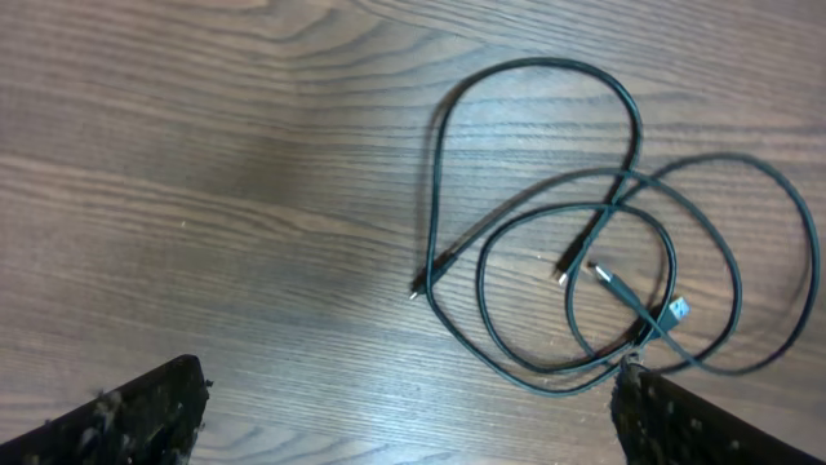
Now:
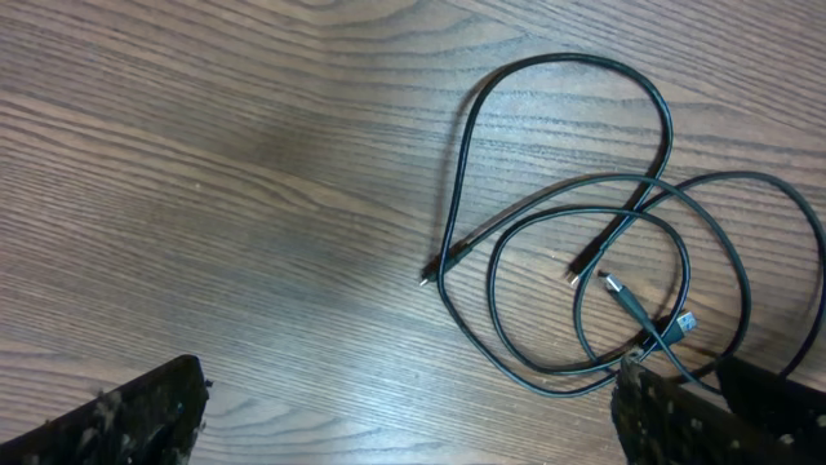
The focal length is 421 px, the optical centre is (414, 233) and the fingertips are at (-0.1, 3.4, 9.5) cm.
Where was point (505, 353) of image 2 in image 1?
[502, 357]
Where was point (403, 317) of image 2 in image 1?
[397, 331]
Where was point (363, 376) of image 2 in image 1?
[365, 394]
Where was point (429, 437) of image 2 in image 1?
[437, 448]
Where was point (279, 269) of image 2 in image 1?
[271, 296]
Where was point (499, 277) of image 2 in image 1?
[488, 283]
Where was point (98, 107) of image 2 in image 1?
[80, 158]
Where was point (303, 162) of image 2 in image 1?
[284, 190]
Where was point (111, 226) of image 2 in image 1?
[103, 272]
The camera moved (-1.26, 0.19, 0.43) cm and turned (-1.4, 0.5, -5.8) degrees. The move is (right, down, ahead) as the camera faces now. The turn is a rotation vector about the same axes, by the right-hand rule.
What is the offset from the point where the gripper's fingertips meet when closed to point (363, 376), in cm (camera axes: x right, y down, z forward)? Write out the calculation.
Match in image 1: (365, 394)
Lens distortion: small
Without the rotation = (365, 394) rotated by (1.4, -0.5, 5.8) degrees = (346, 377)
Shift in x = 346 − 363 = -17 px
Pixels from centre = 346 − 414 = -68 px
Depth = (focal length × move right − pixels from centre × move ahead) / shift = (421 × (-1.26) − (-68) × 0.43) / (-17) = (-530.46 − (-29.24)) / (-17) = -501.22 / (-17) = 29.5 cm
Right of the camera = (x − centre x) × depth / focal length = (363 − 414) × 29.5 / 421 = -3.6 cm
Down from the camera = (y − centre y) × depth / focal length = (376 − 233) × 29.5 / 421 = 10.0 cm
Offset = (right, down, depth) − fingertips = (-3.6, 10.0, 29.5) − (-0.1, 3.4, 9.5) = (-3.5, 6.6, 20.0) cm
Would the fingertips close on that exact spot? no
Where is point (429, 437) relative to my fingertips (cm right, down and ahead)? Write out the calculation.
Match in image 1: (437, 448)
Lens distortion: small
Without the rotation = (437, 448) rotated by (1.4, -0.5, 5.8) degrees = (412, 436)
Shift in x = 412 − 429 = -17 px
Pixels from centre = 412 − 414 = -2 px
Depth = (focal length × move right − pixels from centre × move ahead) / shift = (421 × (-1.26) − (-2) × 0.43) / (-17) = (-530.46 − (-0.86)) / (-17) = -529.6 / (-17) = 31.2 cm
Right of the camera = (x − centre x) × depth / focal length = (429 − 414) × 31.2 / 421 = 1.1 cm
Down from the camera = (y − centre y) × depth / focal length = (437 − 233) × 31.2 / 421 = 15.1 cm
Offset = (right, down, depth) − fingertips = (1.1, 15.1, 31.2) − (-0.1, 3.4, 9.5) = (1.2, 11.7, 21.7) cm
Would the fingertips close on that exact spot? no
